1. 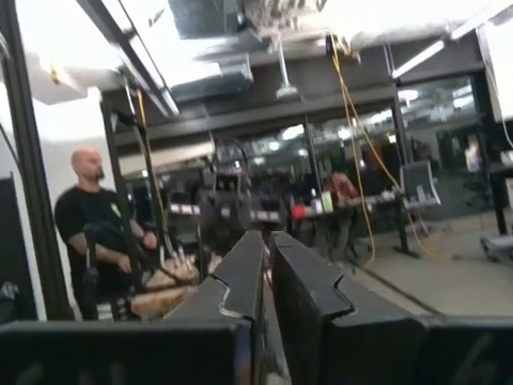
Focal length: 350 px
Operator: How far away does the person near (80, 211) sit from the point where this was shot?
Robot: 1.94 metres
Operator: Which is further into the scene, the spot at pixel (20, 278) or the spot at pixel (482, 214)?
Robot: the spot at pixel (482, 214)
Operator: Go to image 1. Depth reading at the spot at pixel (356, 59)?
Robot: 4.93 metres
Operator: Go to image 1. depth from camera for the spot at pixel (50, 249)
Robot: 0.64 metres
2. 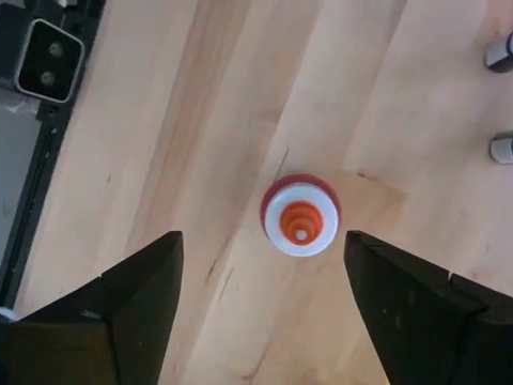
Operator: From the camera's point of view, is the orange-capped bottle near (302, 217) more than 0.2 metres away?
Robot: no
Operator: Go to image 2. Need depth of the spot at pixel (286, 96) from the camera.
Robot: 0.22 metres
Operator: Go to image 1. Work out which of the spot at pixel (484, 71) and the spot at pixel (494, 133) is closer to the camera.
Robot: the spot at pixel (494, 133)
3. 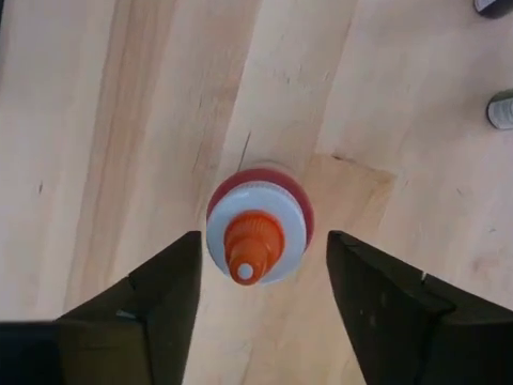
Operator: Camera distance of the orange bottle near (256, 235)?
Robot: 0.08 metres
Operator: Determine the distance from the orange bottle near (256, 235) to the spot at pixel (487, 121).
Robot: 0.15 metres
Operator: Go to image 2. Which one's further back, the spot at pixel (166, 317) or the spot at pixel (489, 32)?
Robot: the spot at pixel (489, 32)
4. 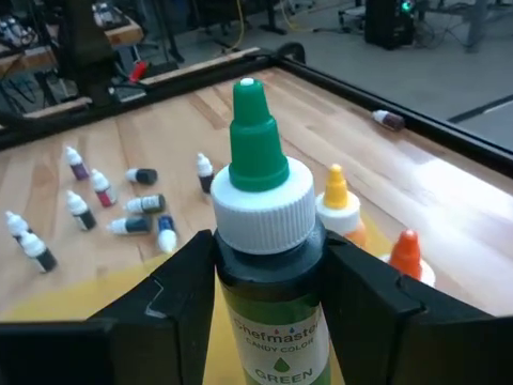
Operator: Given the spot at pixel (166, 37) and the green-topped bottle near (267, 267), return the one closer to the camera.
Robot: the green-topped bottle near (267, 267)
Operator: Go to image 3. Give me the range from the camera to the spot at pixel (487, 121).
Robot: 0.17 metres
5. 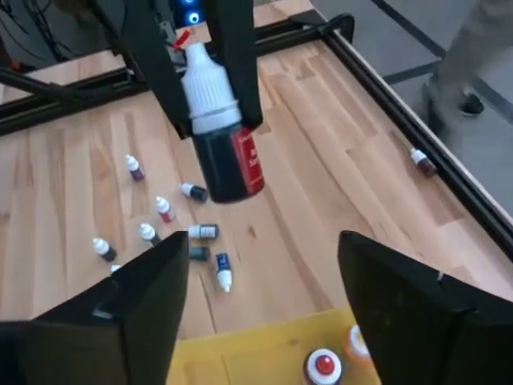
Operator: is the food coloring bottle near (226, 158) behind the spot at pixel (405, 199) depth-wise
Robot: no
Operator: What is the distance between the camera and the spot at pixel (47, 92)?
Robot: 0.60 metres
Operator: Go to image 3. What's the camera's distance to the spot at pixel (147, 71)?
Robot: 0.18 metres
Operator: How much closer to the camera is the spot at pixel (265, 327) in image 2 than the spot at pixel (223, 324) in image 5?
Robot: 0.18 metres
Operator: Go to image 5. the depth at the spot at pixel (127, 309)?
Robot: 0.06 metres
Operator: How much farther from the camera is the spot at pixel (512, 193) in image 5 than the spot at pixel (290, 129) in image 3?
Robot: 1.27 metres
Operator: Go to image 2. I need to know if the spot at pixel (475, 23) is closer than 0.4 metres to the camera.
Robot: yes
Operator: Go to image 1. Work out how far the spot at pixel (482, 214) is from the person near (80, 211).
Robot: 5.42 metres
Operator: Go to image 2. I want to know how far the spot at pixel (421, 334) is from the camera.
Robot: 0.08 metres
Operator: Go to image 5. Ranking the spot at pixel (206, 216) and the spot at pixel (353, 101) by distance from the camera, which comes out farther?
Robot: the spot at pixel (353, 101)
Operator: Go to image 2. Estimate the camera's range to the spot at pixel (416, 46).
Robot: 0.21 metres
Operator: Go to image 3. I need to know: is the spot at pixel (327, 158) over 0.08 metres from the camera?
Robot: yes
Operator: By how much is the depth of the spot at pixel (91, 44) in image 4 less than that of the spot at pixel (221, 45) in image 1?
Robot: 3.10 metres
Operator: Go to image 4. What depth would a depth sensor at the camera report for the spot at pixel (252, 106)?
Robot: 0.08 metres
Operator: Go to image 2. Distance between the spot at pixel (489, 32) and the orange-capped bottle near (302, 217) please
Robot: 0.17 metres
